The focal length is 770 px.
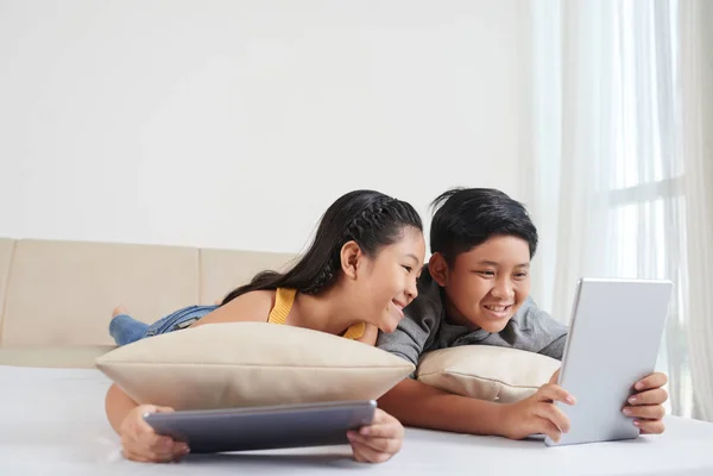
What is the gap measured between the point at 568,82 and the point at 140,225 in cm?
184

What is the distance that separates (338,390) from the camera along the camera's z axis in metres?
0.89

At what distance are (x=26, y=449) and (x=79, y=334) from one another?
174 cm

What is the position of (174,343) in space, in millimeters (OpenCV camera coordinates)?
(-210, 121, 889)

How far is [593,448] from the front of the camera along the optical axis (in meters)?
1.04

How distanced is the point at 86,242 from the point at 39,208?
0.37 metres

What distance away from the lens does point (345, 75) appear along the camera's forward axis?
11.2ft

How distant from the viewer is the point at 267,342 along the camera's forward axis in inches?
35.3

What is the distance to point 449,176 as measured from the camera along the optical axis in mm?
3568

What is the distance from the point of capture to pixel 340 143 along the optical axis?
11.0ft

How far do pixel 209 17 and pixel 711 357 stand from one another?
2.28m

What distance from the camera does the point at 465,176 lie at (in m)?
3.60

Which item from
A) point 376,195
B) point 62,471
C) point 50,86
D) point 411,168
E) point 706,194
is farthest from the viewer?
point 411,168

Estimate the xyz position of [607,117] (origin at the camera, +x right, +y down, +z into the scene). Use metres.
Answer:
(0.97, -0.47, 2.98)

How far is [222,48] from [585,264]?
1.72 metres

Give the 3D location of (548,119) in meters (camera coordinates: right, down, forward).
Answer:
(0.87, -0.54, 3.50)

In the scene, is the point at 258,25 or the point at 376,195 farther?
the point at 258,25

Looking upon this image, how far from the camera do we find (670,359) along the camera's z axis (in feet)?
8.55

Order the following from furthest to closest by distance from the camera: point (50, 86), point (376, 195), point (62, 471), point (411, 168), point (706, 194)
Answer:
1. point (411, 168)
2. point (50, 86)
3. point (706, 194)
4. point (376, 195)
5. point (62, 471)

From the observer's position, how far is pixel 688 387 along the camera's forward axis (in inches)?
101

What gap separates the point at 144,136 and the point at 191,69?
34 centimetres

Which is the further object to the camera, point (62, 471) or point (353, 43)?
point (353, 43)
